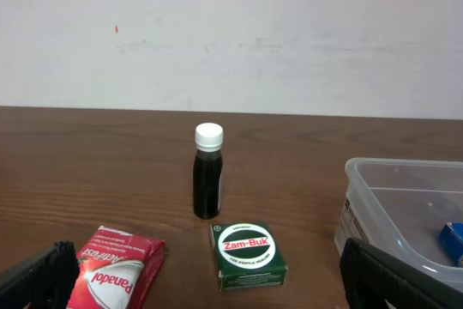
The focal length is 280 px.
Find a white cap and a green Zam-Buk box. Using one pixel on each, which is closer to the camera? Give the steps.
White cap: at (209, 132), depth ≈ 29.0 cm
Green Zam-Buk box: at (253, 267), depth ≈ 25.7 cm
Comparison: 25.7 < 29.0
Answer: green Zam-Buk box
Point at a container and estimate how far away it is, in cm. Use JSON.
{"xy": [409, 196], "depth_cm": 28.6}
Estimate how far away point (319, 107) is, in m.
0.596
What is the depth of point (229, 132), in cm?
53.9
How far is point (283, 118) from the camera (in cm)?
59.9
